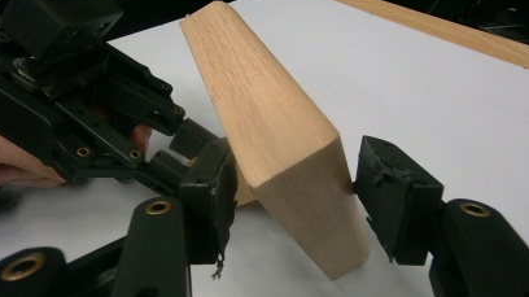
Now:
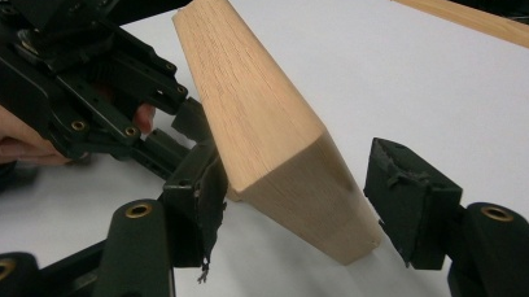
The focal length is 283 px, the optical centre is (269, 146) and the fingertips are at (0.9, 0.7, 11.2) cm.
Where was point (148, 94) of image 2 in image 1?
[145, 115]
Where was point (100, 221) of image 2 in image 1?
[101, 239]
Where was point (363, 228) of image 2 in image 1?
[355, 240]
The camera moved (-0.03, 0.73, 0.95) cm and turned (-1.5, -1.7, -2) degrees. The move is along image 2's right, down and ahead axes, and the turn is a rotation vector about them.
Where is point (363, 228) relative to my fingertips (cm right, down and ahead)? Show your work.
Same point in image 1: (355, 240)
Lens distortion: small
With the camera's turn undone = (355, 240) rotated by (1.5, 1.7, 2) degrees = (360, 236)
Disparity in y = 236 - 228 = 8 px, too small to triangulate
Depth ≈ 12.9 cm
Right of the camera = (x - centre x) * depth / focal length = (363 - 269) * 12.9 / 283 = 4.3 cm
Down from the camera = (y - centre y) * depth / focal length = (228 - 146) * 12.9 / 283 = 3.7 cm
Offset = (right, down, depth) - fingertips = (4.3, 3.7, 12.9) - (0.9, 0.7, 11.2) = (3.4, 3.0, 1.7) cm
Would the fingertips close on that exact spot? no
